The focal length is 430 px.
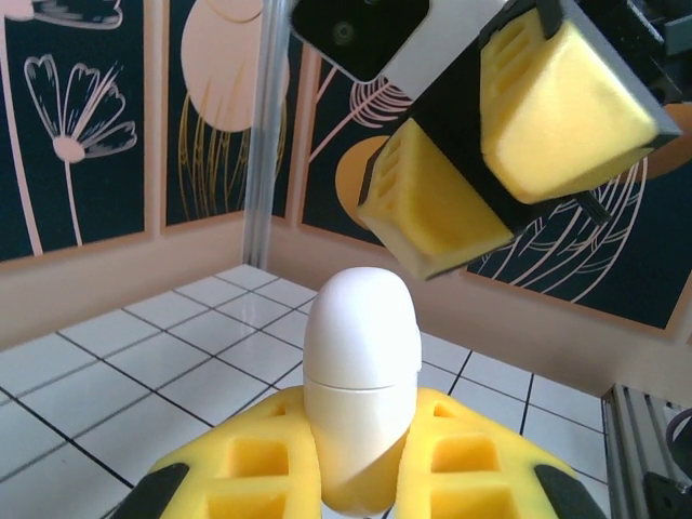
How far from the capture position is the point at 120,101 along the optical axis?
1.949ft

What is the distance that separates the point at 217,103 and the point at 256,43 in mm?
148

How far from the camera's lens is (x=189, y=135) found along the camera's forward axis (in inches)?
28.36

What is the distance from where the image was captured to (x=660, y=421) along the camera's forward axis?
2.005ft

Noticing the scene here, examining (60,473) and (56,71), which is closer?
(60,473)

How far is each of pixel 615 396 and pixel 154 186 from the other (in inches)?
31.51

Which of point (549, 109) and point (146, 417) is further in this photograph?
point (146, 417)

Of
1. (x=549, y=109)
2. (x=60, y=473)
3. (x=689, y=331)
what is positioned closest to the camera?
(x=549, y=109)

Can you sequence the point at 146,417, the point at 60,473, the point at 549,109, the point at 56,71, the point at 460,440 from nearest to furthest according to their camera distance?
the point at 460,440, the point at 549,109, the point at 60,473, the point at 146,417, the point at 56,71

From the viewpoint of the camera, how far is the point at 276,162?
2.915 ft

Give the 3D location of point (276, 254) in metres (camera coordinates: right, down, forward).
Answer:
(-0.149, -0.016, 0.946)

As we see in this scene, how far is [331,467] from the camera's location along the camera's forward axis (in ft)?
0.235

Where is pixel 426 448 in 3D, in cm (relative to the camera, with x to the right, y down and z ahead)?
(1.3, 2.9, 6.6)

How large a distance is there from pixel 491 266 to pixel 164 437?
0.563m

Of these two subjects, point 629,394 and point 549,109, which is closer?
point 549,109

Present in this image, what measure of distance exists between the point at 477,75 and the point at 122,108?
0.593 metres

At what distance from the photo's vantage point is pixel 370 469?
7.1 cm

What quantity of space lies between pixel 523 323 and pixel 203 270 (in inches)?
23.84

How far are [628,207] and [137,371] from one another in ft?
2.380

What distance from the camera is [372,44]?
6.56 inches

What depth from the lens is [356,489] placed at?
7.2 cm

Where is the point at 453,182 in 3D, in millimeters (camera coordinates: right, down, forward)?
(38, -28, 149)

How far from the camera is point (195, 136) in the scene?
28.77 inches
